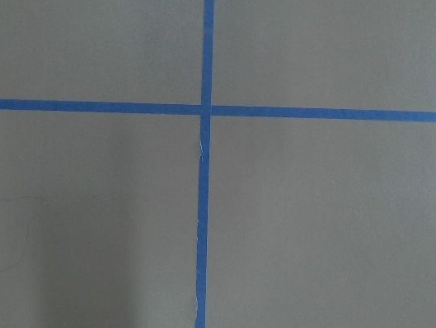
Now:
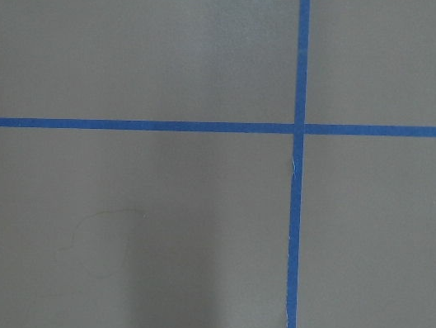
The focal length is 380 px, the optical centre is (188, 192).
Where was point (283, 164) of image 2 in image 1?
[191, 146]
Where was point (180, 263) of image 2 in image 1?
[86, 252]
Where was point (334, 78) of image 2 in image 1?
[239, 59]
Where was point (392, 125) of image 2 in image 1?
[295, 107]
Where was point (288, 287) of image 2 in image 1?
[198, 271]
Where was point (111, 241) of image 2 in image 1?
[9, 232]
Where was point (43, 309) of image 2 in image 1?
out of view
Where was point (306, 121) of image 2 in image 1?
[212, 102]
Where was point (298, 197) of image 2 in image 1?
[206, 179]
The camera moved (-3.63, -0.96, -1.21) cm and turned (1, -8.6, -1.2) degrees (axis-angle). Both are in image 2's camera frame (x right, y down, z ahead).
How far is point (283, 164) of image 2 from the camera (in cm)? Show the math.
In image 1: (191, 146)
Lens distortion: small
Without the rotation = (191, 146) rotated by (-1, 8.6, 1.2) degrees = (249, 153)
Shift in x = 249 − 283 = -34 px
Pixels from centre = 249 − 188 = 61 px
Depth = (focal length × move right − pixels from centre × move ahead) ÷ shift = (380 × (-3.63) − 61 × (-1.21)) ÷ (-34) = (-1379.4 − (-73.81)) ÷ (-34) = -1305.59 ÷ (-34) = 38.4 cm
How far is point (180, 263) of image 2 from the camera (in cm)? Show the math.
In image 1: (86, 252)
Lens distortion: small
Without the rotation = (86, 252) rotated by (-1, 8.6, 1.2) degrees = (144, 256)
Shift in x = 144 − 180 = -36 px
Pixels from centre = 144 − 188 = -44 px
Depth = (focal length × move right − pixels from centre × move ahead) ÷ shift = (380 × (-3.63) − (-44) × (-1.21)) ÷ (-36) = (-1379.4 − 53.24) ÷ (-36) = -1432.64 ÷ (-36) = 39.8 cm
